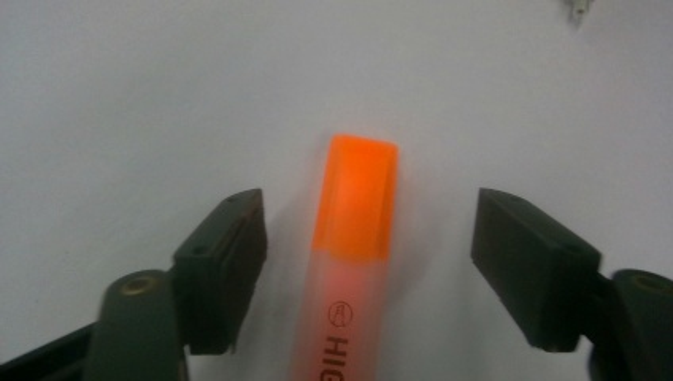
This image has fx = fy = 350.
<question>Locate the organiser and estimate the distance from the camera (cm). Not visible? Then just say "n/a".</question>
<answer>n/a</answer>
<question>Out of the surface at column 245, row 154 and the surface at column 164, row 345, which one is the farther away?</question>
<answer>the surface at column 245, row 154</answer>
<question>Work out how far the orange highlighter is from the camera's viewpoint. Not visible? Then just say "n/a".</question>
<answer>approx. 10.6 centimeters</answer>
